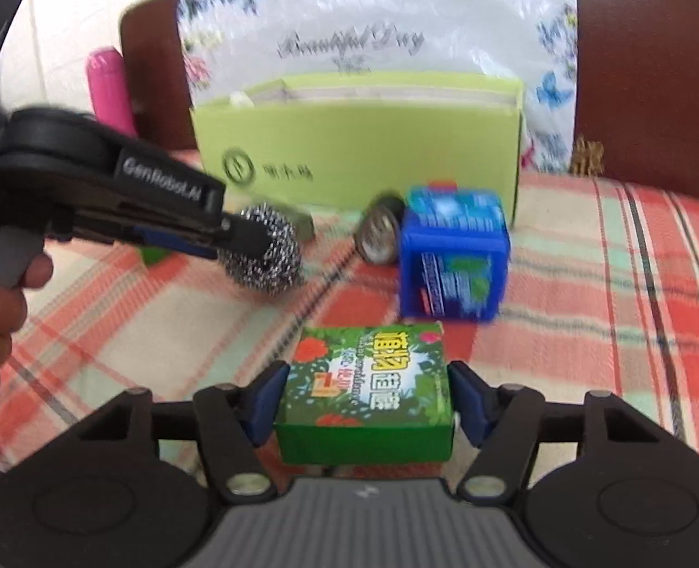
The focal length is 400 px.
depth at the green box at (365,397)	11.3 cm
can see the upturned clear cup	False
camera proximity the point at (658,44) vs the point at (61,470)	The point at (61,470)
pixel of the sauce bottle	Can't see any sauce bottle
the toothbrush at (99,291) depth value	Not visible
